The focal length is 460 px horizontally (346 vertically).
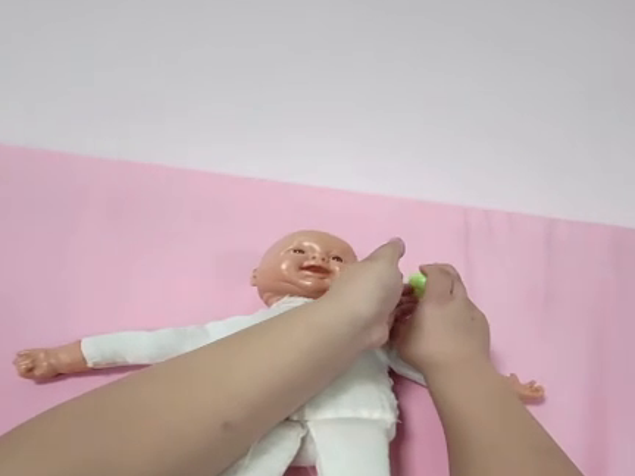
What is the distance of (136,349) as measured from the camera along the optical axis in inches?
17.28

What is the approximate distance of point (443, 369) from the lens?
0.363 meters

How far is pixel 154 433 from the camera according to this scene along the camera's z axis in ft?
0.775

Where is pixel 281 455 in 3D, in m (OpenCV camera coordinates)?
(-0.029, 0.199, 0.293)

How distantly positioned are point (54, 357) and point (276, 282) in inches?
8.55

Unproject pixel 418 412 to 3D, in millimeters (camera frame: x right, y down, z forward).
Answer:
(95, 216, 396)

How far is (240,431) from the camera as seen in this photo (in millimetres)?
263

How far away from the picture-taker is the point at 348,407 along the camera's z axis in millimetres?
331

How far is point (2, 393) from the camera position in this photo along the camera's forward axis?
0.417 metres

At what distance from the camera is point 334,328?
12.55 inches

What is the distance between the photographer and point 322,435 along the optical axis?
0.988ft

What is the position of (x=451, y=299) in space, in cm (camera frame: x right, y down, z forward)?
(13.0, 7.4, 42.8)

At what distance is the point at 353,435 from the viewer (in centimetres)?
30.1
